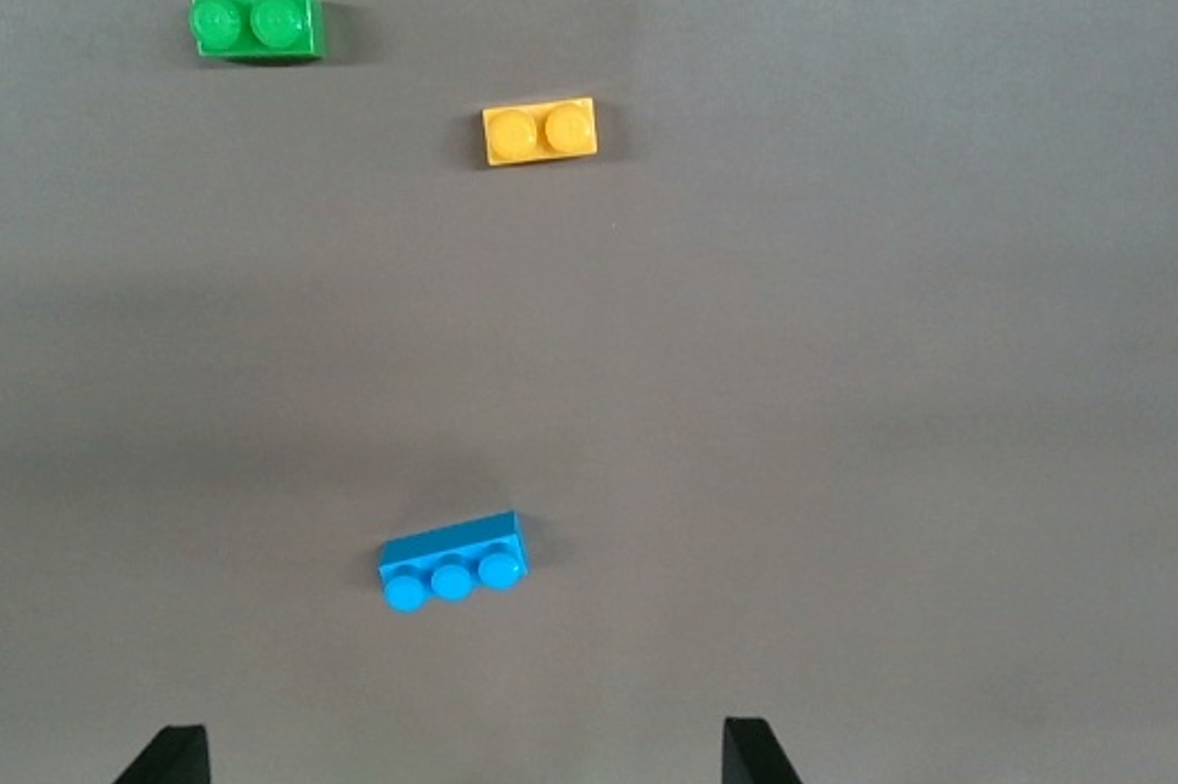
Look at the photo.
[request] gripper aperture needed for the yellow block near (x=542, y=130)?
(A) 66 mm
(B) 16 mm
(C) 32 mm
[reply] (C) 32 mm
[request] Say which is nearer to the lens: the blue brick near (x=470, y=555) or the green brick near (x=233, y=25).
(A) the blue brick
(B) the green brick
[reply] (B) the green brick
[request] Next: overall length of the blue brick near (x=470, y=555).
(A) 95 mm
(B) 143 mm
(C) 216 mm
[reply] (A) 95 mm
[request] What does the yellow block near (x=542, y=130) measure lengthwise?
(A) 90 mm
(B) 63 mm
(C) 128 mm
[reply] (B) 63 mm
